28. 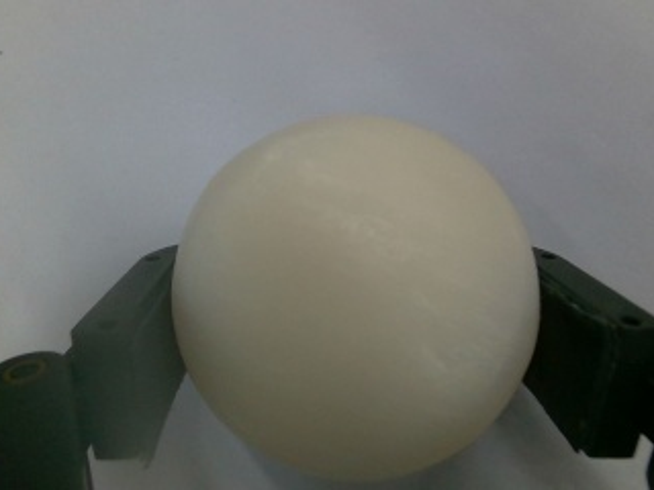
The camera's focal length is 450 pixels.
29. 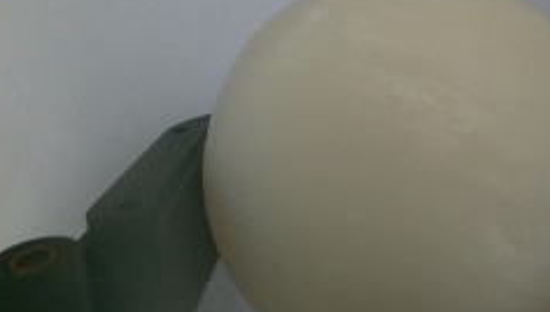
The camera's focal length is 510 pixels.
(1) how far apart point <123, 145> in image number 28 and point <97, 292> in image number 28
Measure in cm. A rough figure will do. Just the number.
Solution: 4
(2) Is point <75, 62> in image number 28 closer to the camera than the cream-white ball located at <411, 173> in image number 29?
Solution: Nope.
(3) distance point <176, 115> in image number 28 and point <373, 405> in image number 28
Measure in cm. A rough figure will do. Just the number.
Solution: 10
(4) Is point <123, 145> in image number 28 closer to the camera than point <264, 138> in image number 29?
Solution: Nope.
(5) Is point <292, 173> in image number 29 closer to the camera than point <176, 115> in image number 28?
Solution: Yep.
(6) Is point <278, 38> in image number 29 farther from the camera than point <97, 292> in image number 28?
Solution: Nope.
